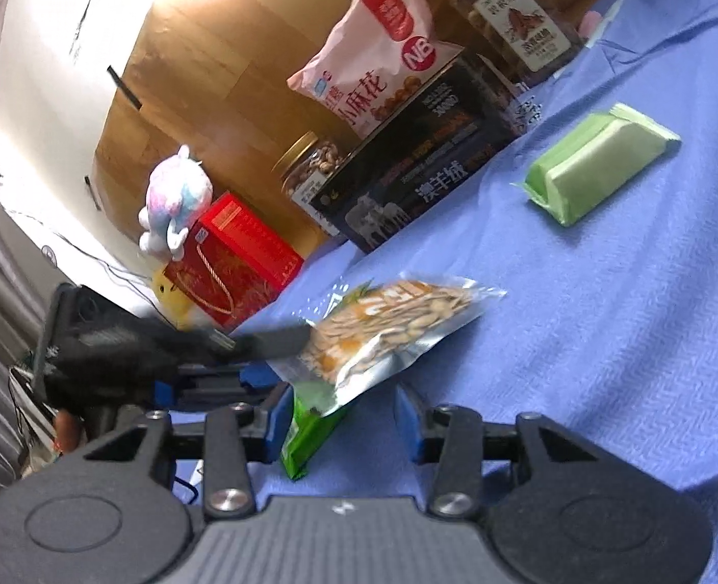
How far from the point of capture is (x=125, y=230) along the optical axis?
32.83 inches

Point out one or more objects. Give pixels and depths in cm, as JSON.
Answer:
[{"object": "pink snack bag", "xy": [377, 59], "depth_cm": 40.2}, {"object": "pale green block", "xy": [600, 161], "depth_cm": 14.2}, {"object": "black box", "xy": [428, 167], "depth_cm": 30.2}, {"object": "bright green packet", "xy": [308, 432], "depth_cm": 19.9}, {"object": "plush toy", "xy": [172, 202], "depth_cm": 56.4}, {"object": "red box", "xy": [233, 258], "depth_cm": 61.6}]

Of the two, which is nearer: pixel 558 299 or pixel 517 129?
pixel 558 299

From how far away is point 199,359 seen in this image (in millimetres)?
156

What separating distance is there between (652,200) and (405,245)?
20.9 cm

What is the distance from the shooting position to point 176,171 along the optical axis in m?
0.589

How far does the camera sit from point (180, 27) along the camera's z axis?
1.541 feet

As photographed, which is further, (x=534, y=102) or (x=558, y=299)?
(x=534, y=102)

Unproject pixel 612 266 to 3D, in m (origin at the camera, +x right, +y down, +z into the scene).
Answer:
(0.100, -0.010, 0.124)

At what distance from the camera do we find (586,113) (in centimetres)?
20.2

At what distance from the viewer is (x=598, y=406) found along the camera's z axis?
97 millimetres

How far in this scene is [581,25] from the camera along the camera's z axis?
0.312 meters

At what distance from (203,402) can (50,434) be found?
91.1 centimetres

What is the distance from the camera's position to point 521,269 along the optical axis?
17.3 cm

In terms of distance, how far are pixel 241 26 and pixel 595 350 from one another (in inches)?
24.08

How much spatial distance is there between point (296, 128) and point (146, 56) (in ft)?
1.104

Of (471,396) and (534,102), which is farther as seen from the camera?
(534,102)

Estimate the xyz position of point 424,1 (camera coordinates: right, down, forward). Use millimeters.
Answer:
(80, -342, 345)
